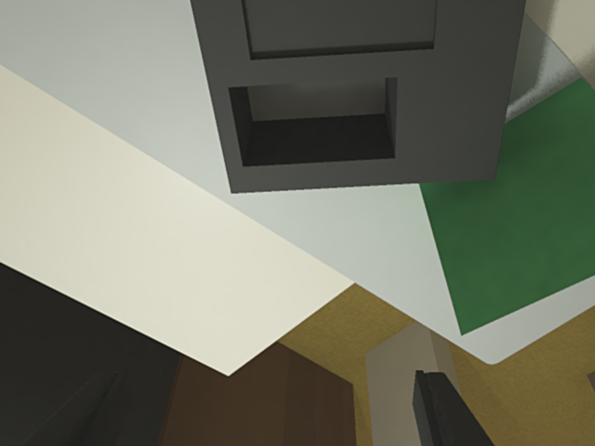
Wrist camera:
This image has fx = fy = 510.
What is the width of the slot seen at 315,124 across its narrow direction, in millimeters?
roughly 53 mm
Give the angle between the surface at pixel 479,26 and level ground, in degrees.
roughly 0 degrees
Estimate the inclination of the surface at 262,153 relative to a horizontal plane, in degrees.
roughly 90 degrees
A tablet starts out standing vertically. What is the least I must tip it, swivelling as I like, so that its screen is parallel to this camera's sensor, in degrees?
roughly 52 degrees
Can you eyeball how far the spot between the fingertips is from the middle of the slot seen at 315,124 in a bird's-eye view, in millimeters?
roughly 50 mm
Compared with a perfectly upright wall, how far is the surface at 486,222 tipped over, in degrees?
roughly 0 degrees
